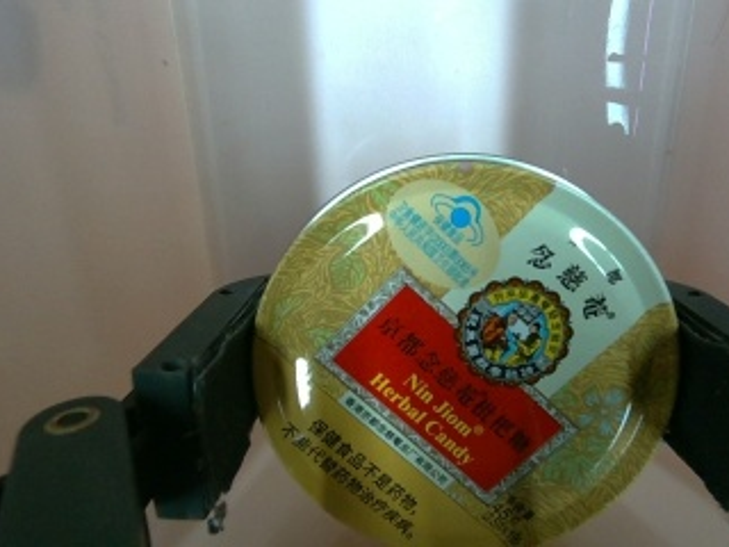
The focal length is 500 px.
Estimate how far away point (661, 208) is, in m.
0.15
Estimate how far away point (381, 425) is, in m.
0.07
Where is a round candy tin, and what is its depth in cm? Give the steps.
Position in the image: (465, 345)
Edges: (256, 349), (675, 349)
Apparent span = 675 − 256 = 419 px
Real span ≈ 6.3 cm
Depth = focal length × real span ÷ apparent span = 500 × 6.3 ÷ 419 = 7.5 cm
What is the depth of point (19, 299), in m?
0.15
